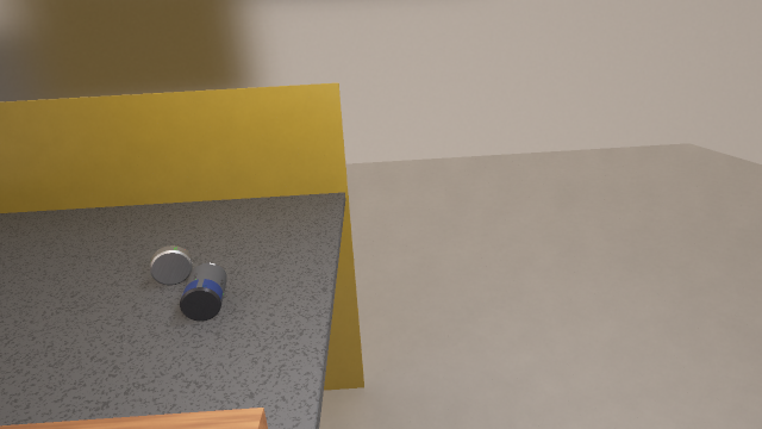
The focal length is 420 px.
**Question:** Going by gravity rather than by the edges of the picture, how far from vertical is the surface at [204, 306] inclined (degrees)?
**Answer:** 0 degrees

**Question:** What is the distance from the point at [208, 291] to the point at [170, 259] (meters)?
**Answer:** 0.196 m

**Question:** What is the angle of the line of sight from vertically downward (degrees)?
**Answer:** 68 degrees

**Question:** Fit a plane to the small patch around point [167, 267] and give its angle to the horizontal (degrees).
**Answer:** 90 degrees

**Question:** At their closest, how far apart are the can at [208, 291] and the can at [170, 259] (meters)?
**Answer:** 0.067 m

